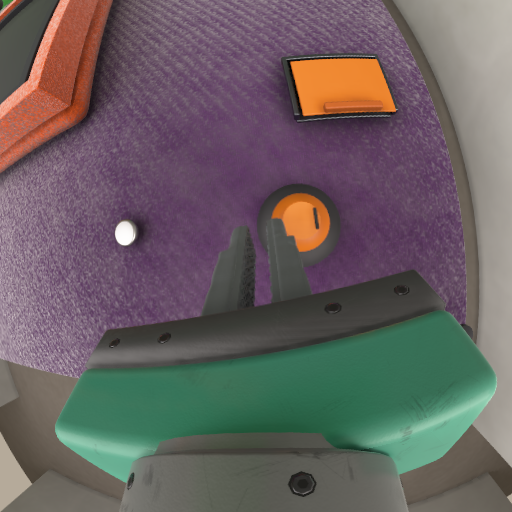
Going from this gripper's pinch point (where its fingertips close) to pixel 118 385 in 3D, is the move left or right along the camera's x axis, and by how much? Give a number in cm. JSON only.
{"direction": "left", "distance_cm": 4.1}

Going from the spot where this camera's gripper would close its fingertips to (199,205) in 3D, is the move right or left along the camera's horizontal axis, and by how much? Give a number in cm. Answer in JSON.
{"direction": "left", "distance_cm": 6.4}

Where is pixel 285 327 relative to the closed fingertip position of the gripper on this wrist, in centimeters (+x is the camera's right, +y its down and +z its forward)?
(0.4, 3.2, -12.0)

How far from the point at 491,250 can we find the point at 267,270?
3.774 feet

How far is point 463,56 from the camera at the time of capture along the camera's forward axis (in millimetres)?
620

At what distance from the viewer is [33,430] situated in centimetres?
134.1

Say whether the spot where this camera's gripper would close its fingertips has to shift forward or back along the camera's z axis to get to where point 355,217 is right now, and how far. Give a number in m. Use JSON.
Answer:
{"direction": "forward", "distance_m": 0.067}

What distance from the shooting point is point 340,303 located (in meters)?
0.068

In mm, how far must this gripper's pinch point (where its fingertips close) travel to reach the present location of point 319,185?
111

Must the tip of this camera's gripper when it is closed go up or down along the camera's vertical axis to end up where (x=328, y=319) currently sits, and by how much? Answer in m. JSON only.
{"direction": "down", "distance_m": 0.030}

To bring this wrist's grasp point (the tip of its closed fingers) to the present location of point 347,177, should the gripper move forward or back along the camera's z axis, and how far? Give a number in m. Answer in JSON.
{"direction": "forward", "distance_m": 0.067}

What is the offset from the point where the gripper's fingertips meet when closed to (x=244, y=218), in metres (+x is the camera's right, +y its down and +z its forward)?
(-0.015, -0.026, 0.081)

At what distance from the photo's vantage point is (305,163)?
0.257 metres

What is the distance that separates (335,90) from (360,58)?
72 millimetres

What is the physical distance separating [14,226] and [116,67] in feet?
1.049

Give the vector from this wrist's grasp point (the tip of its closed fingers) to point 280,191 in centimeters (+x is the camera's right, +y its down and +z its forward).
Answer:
(2.1, -5.2, 7.0)

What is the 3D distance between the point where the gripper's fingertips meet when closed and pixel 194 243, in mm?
113

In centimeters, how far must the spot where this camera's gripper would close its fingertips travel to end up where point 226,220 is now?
9.4

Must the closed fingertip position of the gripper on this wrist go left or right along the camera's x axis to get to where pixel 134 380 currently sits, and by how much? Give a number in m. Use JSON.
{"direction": "left", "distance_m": 0.036}

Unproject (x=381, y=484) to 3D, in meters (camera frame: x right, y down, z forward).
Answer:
(0.021, 0.038, 0.027)
